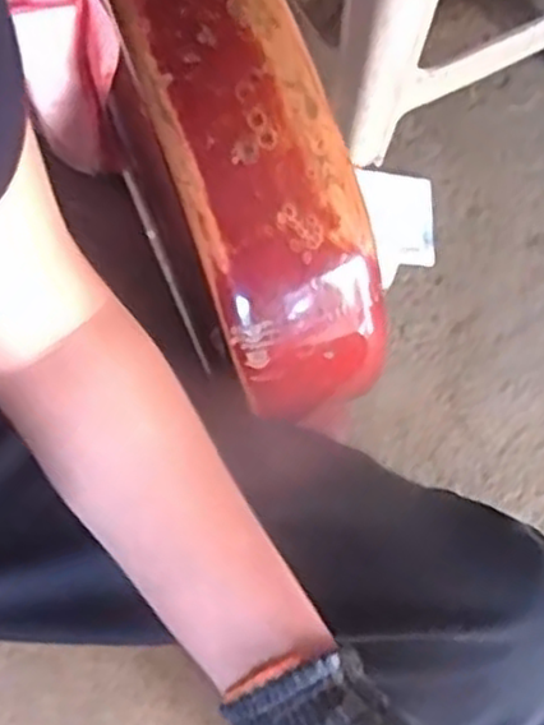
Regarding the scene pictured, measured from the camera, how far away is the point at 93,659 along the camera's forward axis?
0.868 meters

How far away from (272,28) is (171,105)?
2.48 inches

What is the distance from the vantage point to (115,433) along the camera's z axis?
0.401m

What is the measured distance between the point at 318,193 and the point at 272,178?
0.024 m

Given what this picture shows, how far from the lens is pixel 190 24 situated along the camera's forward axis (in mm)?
440

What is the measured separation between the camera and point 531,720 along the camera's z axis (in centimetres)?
40.3

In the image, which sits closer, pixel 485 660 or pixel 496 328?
pixel 485 660

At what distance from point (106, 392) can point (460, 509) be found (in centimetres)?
21.1

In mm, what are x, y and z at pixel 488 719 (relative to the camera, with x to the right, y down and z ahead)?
(102, 169, 401)

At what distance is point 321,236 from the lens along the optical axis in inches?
16.77

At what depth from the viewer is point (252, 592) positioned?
37.9 cm

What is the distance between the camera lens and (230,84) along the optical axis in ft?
1.413

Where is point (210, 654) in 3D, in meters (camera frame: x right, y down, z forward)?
(-0.028, 0.132, 0.381)

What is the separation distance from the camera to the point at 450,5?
122.1cm

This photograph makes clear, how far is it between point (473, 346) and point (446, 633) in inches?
24.76

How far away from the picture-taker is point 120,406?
40.4 centimetres

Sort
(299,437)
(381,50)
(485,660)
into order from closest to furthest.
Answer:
(485,660), (299,437), (381,50)

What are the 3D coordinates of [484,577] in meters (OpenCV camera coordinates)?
(0.107, 0.109, 0.432)

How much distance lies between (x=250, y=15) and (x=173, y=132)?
0.071m

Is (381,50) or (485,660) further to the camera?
(381,50)

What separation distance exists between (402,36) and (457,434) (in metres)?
0.443

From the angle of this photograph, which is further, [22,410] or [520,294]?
[520,294]

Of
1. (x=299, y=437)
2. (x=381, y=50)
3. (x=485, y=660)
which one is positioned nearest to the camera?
(x=485, y=660)
